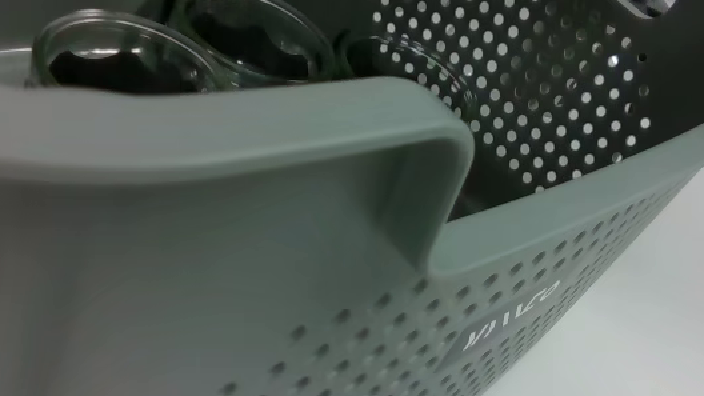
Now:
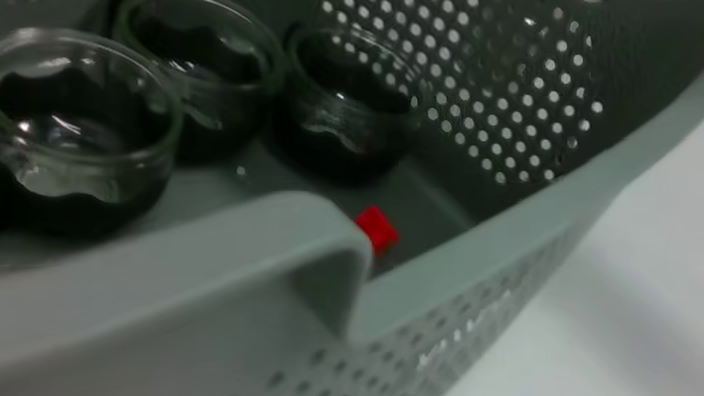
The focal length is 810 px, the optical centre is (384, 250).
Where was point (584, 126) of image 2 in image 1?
[630, 141]
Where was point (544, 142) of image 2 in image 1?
[588, 156]
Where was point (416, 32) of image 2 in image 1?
[464, 44]
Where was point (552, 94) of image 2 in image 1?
[599, 108]
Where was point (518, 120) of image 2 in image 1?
[562, 134]
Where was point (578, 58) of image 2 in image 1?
[628, 73]
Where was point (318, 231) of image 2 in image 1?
[427, 112]
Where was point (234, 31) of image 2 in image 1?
[285, 32]
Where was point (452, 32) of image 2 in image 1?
[501, 45]
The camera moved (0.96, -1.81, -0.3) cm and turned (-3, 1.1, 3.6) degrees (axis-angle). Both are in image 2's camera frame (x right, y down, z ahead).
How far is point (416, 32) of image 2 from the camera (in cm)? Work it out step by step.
In image 1: (464, 44)
Lens distortion: small
With the camera's turn undone = (464, 44) rotated by (3, -1.1, -3.6) degrees = (435, -6)
Disparity in y = -6 - 32 = -38 px
Pixels from centre = -6 - 250 = -256 px
Depth = (focal length * move down - pixels from centre * move ahead) / disparity = (810 * (-1.81) - (-256) * (-0.3)) / (-38) = (-1466.1 - 76.8) / (-38) = -1542.9 / (-38) = 40.6 cm
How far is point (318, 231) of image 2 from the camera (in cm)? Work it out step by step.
In image 1: (427, 112)
Lens distortion: small
With the camera's turn undone = (427, 112) rotated by (3, -1.1, -3.6) degrees = (402, 66)
Disparity in y = 66 - 231 = -165 px
Pixels from centre = 66 - 250 = -184 px
Depth = (focal length * move down - pixels from centre * move ahead) / disparity = (810 * (-1.81) - (-184) * (-0.3)) / (-165) = (-1466.1 - 55.2) / (-165) = -1521.3 / (-165) = 9.2 cm
